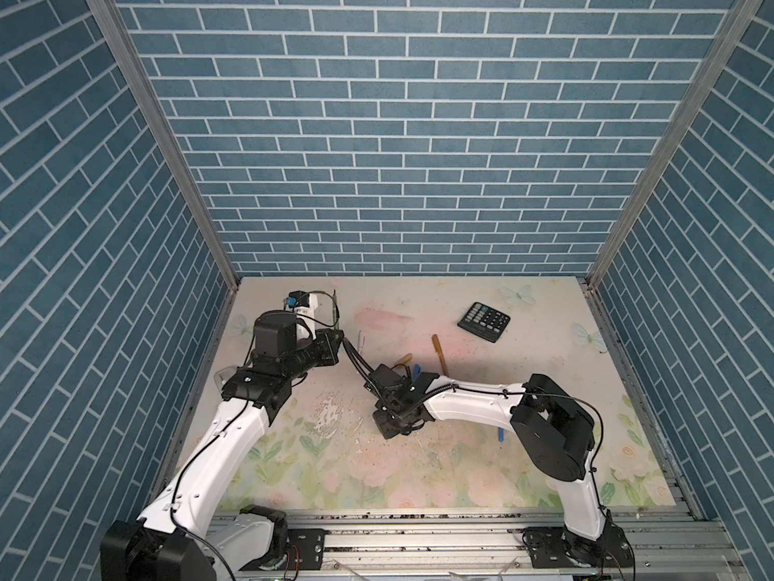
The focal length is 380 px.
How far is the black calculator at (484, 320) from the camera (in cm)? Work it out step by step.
Physical span ~ 12.1 cm
Edges: (465, 311), (503, 330)
Apparent span = sqrt((503 - 465)**2 + (330 - 311)**2) = 42 px
Depth = focal length * physical span / apparent span = 380 * 12.1 / 42 = 109.5 cm
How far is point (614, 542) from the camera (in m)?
0.758
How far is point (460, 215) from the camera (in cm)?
107.9
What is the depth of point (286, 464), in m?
0.867
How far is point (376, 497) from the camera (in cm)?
81.9
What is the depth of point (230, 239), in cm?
114.7
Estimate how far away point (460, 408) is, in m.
0.614
